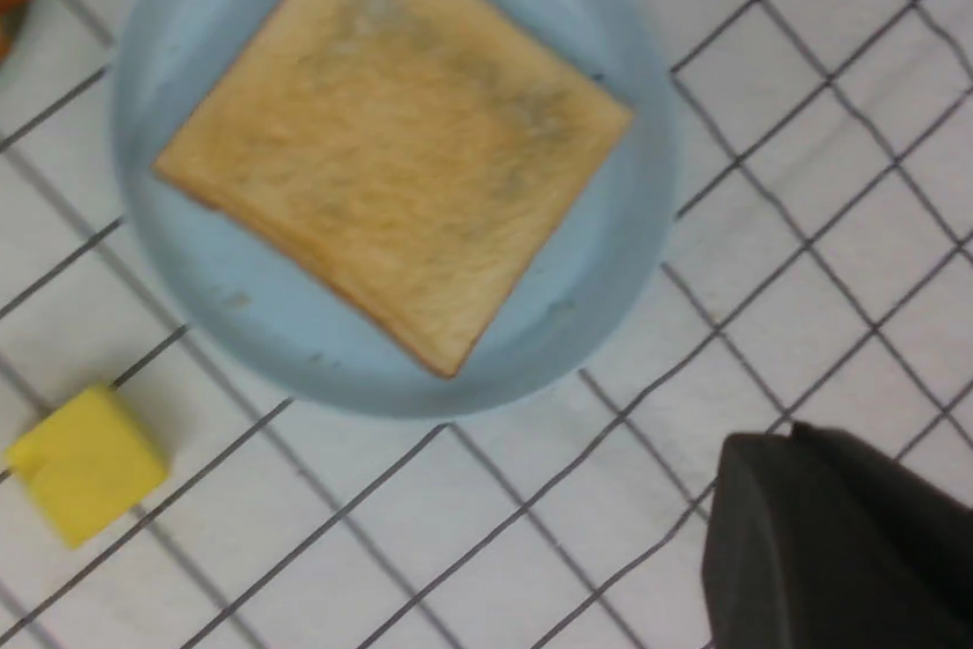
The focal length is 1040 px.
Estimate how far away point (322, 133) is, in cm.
33.4
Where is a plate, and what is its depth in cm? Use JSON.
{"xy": [285, 326], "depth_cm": 34.7}
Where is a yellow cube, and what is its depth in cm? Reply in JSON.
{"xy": [89, 465], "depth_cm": 30.3}
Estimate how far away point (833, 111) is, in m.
0.39
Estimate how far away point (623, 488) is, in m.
0.36
